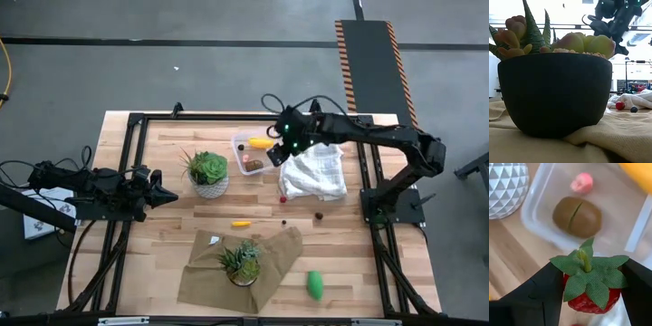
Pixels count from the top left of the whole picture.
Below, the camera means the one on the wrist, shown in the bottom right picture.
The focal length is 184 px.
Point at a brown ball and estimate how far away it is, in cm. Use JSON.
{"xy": [577, 216], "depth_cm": 22.6}
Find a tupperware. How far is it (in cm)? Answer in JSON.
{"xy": [561, 176], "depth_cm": 28.7}
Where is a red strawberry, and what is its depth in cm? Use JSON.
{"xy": [590, 288], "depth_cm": 8.5}
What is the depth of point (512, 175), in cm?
25.6
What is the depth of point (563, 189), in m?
0.285
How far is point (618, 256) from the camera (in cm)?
10.1
